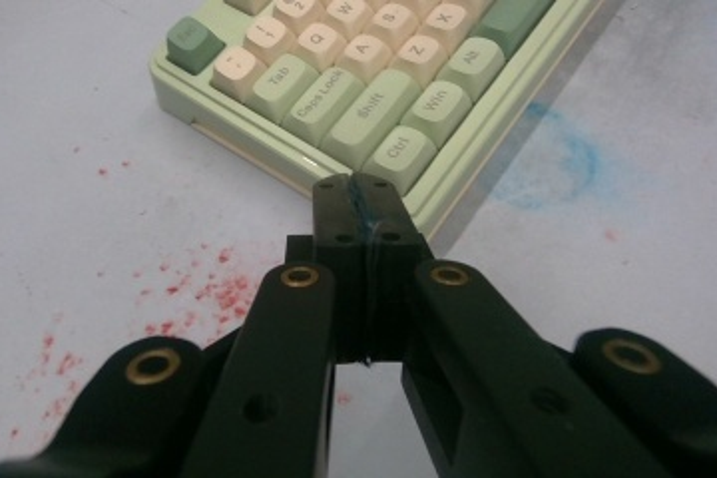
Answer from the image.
Q1. Depth to the keyboard at pixel (x=381, y=88), please. Give it in millimeters. Leave out the unit.
A1. 158

Q2. I want to know how far the Ctrl key at pixel (x=194, y=42) is from the camera. Give it in millimeters. Leave out the unit.
A2. 175

Q3. What gripper opening do I need for the Ctrl key at pixel (x=194, y=42)? Give it in millimeters. Leave out the unit.
A3. 20

